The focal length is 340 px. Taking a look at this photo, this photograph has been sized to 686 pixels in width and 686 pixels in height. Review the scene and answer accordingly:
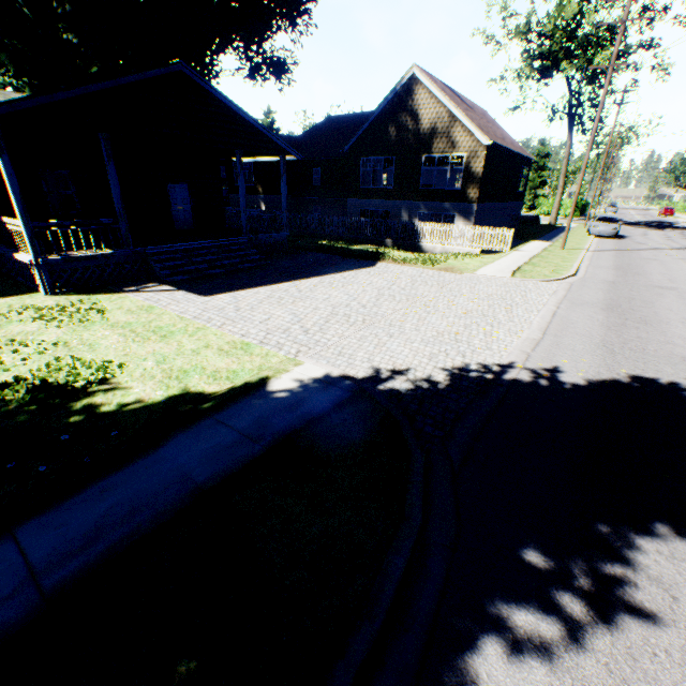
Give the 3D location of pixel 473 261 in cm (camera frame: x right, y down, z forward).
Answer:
(651, -410, 1716)

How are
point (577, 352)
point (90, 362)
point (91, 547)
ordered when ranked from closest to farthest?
point (91, 547), point (90, 362), point (577, 352)

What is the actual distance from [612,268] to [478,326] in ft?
41.1

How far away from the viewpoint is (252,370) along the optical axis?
6.34m

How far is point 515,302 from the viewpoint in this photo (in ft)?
34.4

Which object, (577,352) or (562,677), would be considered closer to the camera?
(562,677)

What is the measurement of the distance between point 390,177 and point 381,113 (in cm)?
1699

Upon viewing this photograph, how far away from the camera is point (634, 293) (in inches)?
472

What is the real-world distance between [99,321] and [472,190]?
71.3 ft

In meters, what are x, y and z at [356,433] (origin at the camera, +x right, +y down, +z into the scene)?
(0.18, 1.21, 4.59)

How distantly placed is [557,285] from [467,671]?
43.6 ft

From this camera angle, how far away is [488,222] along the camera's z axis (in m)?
25.3

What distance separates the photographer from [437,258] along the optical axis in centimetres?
1680

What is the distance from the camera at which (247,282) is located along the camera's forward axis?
40.1ft

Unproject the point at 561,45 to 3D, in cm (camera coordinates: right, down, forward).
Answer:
(2037, -2778, 3203)

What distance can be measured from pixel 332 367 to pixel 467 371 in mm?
2523

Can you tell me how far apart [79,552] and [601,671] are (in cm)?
423

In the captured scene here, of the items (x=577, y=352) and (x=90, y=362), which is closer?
(x=90, y=362)

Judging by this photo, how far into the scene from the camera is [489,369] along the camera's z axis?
6.52 m

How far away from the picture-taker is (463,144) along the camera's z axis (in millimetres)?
21422

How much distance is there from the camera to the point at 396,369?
20.9 ft

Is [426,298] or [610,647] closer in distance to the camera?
[610,647]

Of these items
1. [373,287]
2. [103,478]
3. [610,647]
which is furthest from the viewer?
[373,287]
